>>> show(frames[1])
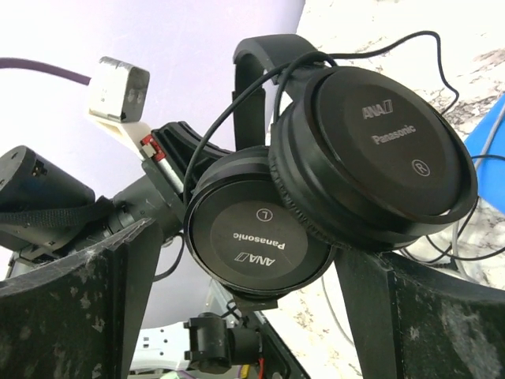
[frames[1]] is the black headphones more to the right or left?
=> right
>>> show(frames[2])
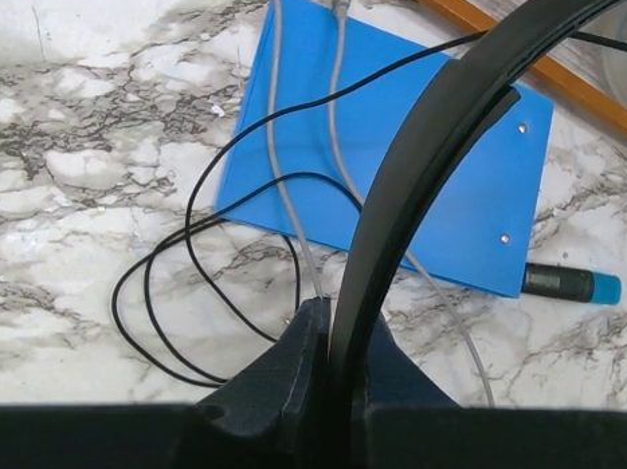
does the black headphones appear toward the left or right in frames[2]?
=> right
